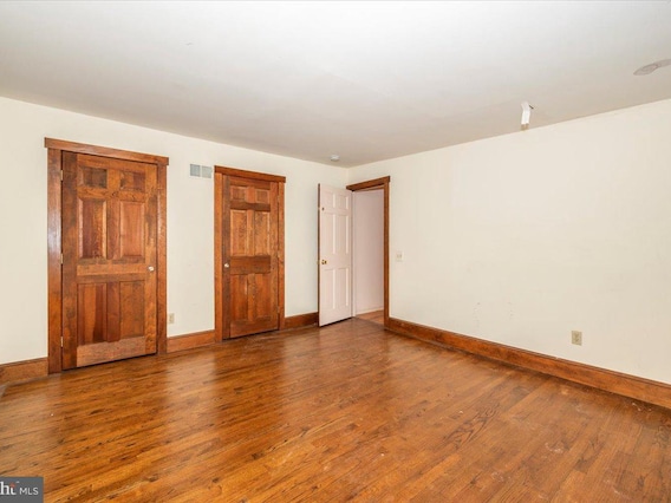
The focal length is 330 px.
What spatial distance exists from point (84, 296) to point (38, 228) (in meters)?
0.75

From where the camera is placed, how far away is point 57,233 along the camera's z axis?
3.17 meters

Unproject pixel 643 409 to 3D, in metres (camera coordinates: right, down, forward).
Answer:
(2.44, 1.25, 2.58)

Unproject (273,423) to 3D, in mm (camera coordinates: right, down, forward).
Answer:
(-439, 1222, 2353)

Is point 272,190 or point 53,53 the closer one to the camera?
point 53,53

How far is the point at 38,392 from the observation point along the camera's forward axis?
111 inches

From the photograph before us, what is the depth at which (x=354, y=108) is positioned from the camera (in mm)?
2955

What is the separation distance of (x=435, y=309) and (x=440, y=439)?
2.31 meters

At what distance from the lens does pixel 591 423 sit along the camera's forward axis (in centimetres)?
236

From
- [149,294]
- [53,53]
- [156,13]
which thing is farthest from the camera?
[149,294]

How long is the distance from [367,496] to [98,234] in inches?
134

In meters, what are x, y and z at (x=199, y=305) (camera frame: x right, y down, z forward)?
(-1.66, 0.66, 4.06)

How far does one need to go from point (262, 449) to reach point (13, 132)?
3453 mm

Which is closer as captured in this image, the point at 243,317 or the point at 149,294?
the point at 149,294

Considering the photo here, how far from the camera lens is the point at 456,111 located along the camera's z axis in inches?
118

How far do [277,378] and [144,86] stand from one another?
8.91 ft

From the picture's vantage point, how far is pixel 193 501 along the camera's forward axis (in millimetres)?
1649

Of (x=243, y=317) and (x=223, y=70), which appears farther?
(x=243, y=317)

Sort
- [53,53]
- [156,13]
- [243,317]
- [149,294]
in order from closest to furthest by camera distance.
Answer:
[156,13], [53,53], [149,294], [243,317]

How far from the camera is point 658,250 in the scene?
2.69 meters

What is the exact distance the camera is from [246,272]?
174 inches

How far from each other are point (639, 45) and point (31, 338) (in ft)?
17.0

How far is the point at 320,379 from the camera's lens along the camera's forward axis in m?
3.09
